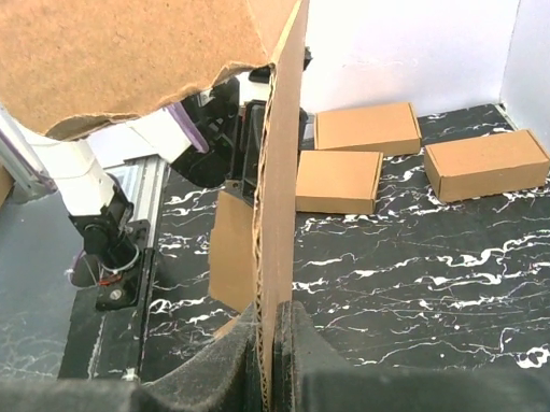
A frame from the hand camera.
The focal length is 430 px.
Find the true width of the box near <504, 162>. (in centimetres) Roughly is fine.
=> Measured across, the box near <504, 162> comes to 11 centimetres.
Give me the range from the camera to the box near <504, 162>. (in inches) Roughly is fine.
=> The depth of the box near <504, 162> is 27 inches.
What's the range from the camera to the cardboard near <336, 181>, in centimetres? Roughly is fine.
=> The camera sees the cardboard near <336, 181> at a depth of 75 centimetres.
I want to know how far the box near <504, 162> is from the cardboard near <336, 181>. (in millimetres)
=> The distance from the box near <504, 162> to the cardboard near <336, 181> is 278 millimetres.
